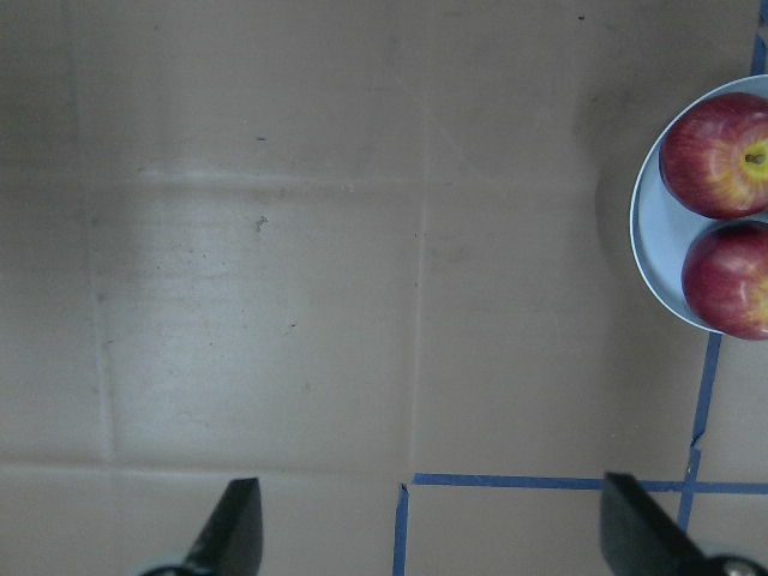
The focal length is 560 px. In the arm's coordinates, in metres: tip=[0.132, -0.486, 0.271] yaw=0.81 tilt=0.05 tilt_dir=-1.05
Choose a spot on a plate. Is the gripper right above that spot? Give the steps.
Plate: at (665, 228)
Where the gripper would land: (407, 308)
Offset right in the picture ≈ 0.190 m
Offset up in the picture ≈ 0.057 m
Picture right, in the arm's axes = (cos(yaw), sin(yaw)) = (cos(0.81), sin(0.81)) = (0.689, 0.724)
Picture up, in the arm's axes = (-sin(yaw), cos(yaw)) = (-0.724, 0.689)
Move = offset right × picture right + offset up × picture up = 0.190 × (0.689, 0.724) + 0.057 × (-0.724, 0.689) = (0.090, 0.177) m
Target = tip + move = (0.132, -0.486) + (0.090, 0.177) = (0.222, -0.309) m
Distance to move = √(0.090² + 0.177²) = 0.199 m
Lined up (within 0.02 m)? 0.199 ≥ 0.02, so no
